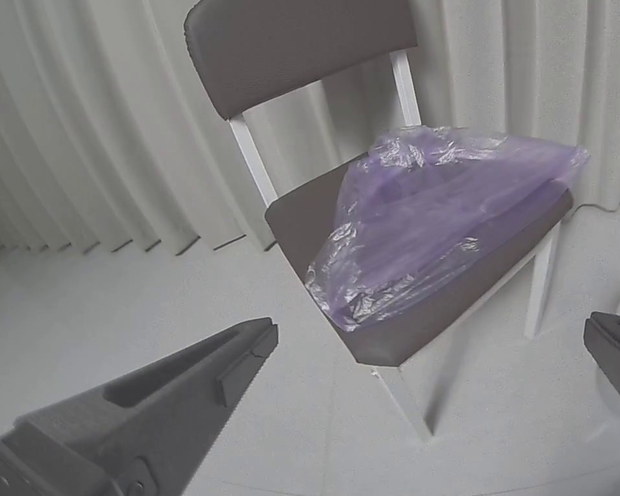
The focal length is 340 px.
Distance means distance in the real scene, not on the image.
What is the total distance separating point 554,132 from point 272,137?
758 mm

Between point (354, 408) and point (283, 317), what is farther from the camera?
point (283, 317)

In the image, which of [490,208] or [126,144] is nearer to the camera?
[490,208]

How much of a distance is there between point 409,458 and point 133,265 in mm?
1236

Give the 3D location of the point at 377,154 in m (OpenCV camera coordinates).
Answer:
(0.101, -0.143, 0.501)

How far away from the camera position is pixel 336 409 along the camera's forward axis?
0.772 meters

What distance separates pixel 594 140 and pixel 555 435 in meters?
0.752

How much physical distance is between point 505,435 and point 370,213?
0.551 meters

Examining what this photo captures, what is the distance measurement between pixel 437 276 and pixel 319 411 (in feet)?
1.842

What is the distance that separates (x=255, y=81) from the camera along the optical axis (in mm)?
490

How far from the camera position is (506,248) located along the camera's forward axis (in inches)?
14.66

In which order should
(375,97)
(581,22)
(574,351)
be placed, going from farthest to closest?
(375,97)
(574,351)
(581,22)

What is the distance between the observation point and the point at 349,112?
763mm

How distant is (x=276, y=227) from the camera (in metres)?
0.563

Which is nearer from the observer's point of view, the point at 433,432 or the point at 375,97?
the point at 433,432

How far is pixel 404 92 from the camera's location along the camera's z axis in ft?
2.025

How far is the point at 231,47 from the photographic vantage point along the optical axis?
451 mm

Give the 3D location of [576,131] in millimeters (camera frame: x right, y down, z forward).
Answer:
(640, -260, 612)

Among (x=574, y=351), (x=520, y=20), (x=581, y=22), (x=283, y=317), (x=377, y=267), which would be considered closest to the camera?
(x=377, y=267)

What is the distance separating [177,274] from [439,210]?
3.660ft

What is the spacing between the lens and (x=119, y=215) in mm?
1329

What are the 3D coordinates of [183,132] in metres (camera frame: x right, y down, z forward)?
(-0.394, -0.323, 0.994)

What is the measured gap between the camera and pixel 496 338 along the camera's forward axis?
0.722 m
